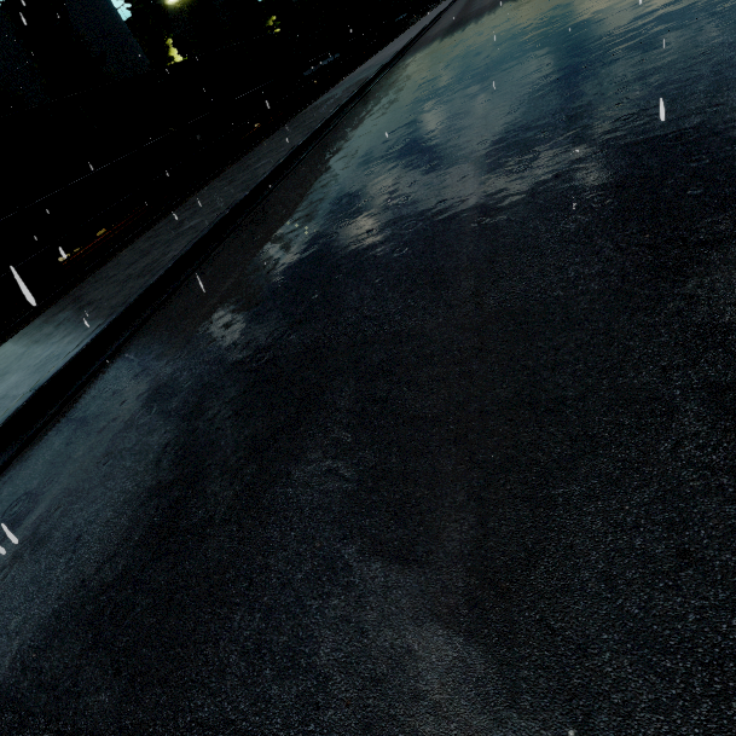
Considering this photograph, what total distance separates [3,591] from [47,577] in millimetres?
460

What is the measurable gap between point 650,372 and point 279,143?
17338mm

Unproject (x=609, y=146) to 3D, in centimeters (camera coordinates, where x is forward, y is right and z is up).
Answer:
(395, 242, 221)

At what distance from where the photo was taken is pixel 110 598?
235 centimetres

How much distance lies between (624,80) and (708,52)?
0.82 meters

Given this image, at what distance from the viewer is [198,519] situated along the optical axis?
99.9 inches

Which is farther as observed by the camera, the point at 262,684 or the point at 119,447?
the point at 119,447

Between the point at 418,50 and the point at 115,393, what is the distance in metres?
27.6

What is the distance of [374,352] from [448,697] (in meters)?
2.16

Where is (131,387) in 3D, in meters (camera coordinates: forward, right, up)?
(4.64, -2.87, -0.24)

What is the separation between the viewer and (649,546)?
1456mm

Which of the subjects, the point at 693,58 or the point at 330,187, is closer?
the point at 693,58

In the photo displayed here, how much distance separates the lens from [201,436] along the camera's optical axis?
323 centimetres

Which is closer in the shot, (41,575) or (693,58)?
(41,575)

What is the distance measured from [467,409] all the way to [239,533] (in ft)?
5.10

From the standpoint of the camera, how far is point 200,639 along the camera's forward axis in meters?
1.92

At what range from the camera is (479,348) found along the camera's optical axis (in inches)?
103

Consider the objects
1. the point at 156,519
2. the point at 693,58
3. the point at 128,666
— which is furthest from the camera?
the point at 693,58

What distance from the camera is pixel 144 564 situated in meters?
2.44

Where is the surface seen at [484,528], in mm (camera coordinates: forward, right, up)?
(1748, 524, -728)

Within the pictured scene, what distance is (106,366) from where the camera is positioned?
557 centimetres

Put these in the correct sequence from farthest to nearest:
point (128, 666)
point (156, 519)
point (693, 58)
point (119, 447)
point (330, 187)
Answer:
point (330, 187), point (693, 58), point (119, 447), point (156, 519), point (128, 666)

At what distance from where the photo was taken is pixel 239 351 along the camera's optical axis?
4.11 m
